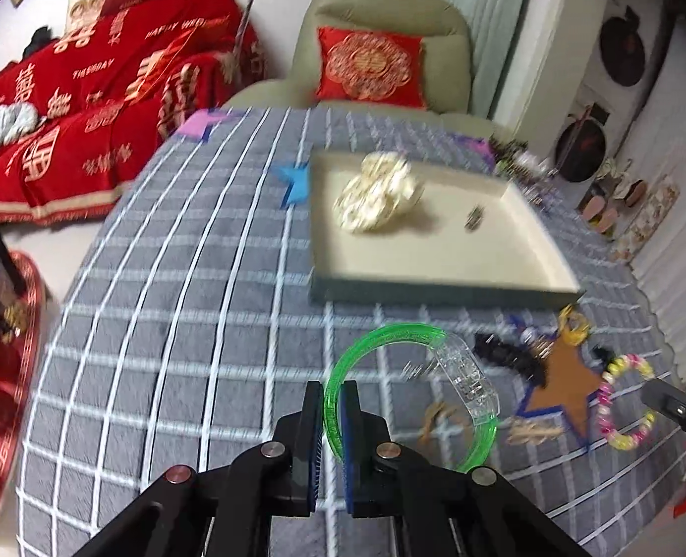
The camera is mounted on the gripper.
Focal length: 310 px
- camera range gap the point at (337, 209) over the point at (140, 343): 116 mm
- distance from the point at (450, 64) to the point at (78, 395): 1524 mm
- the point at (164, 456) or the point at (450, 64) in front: the point at (164, 456)
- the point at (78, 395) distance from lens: 149 mm
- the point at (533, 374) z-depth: 214 mm
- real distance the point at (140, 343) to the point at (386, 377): 185 mm
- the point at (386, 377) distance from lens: 203 mm
